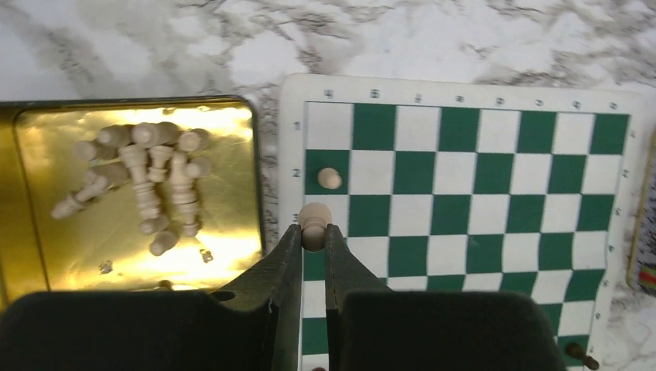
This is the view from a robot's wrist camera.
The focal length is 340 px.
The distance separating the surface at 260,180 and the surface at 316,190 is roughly six centimetres.
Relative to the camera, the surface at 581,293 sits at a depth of thirty-three centimetres.
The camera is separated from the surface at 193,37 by twenty-four centimetres.
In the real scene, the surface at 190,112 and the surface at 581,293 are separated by forty centimetres, point to point.
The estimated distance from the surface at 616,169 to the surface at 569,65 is eleven centimetres.
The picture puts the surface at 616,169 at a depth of thirty-one centimetres.
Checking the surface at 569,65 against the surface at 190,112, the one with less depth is the surface at 190,112.
